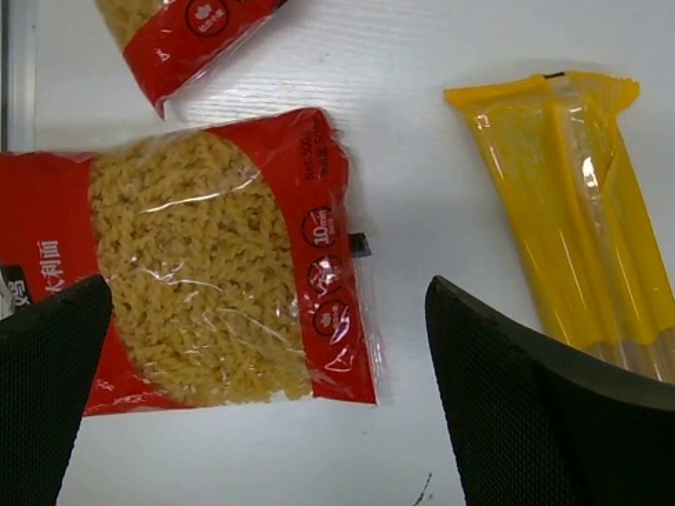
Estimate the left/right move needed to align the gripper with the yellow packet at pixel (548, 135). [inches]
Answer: 5.4 right
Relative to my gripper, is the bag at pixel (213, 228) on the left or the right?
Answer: left
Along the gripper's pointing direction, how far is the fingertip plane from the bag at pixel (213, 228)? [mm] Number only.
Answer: 98
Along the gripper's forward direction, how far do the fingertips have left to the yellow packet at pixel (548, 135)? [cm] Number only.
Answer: 12.4
